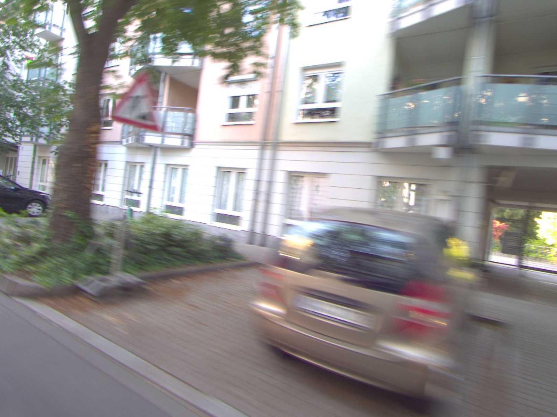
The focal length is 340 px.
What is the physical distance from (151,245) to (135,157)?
993 cm

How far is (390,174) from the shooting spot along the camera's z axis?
8539 millimetres

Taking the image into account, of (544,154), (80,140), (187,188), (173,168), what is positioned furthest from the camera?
(173,168)

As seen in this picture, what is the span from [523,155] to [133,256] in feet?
25.6

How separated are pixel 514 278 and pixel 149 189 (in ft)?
44.9

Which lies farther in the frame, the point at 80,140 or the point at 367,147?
the point at 367,147

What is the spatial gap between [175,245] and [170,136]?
7.06m

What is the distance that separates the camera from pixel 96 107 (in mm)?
5186

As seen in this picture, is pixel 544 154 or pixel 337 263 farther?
pixel 544 154

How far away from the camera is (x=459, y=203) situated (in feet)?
24.8

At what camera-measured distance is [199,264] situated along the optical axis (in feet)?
22.8

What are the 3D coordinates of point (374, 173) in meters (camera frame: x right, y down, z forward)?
(2.50, -0.87, 8.80)

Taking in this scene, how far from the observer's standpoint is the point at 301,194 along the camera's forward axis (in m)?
10.4

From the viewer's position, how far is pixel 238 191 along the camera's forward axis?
38.7ft

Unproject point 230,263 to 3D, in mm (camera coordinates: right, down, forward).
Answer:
(-1015, 1152, 7464)

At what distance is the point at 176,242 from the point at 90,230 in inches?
69.7

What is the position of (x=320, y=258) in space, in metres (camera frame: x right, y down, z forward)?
(0.39, 0.44, 3.14)

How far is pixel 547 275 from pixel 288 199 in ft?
42.5

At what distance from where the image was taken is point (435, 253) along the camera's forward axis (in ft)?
8.98

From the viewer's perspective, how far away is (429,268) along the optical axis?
258 cm

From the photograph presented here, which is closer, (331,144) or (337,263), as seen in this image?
(337,263)

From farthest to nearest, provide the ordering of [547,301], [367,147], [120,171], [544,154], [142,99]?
1. [120,171]
2. [367,147]
3. [547,301]
4. [544,154]
5. [142,99]

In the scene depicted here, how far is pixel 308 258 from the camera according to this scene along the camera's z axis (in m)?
3.27
